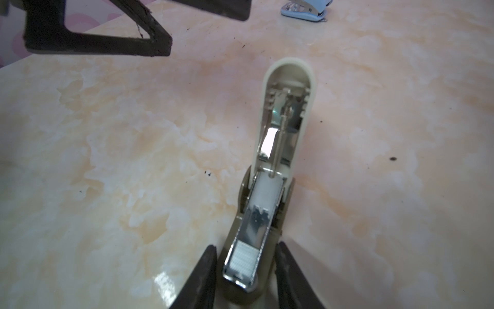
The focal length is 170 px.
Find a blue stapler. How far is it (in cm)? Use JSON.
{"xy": [309, 10], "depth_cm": 21.1}
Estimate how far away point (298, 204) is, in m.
0.110
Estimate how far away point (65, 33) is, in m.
0.096
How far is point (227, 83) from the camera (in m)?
0.175
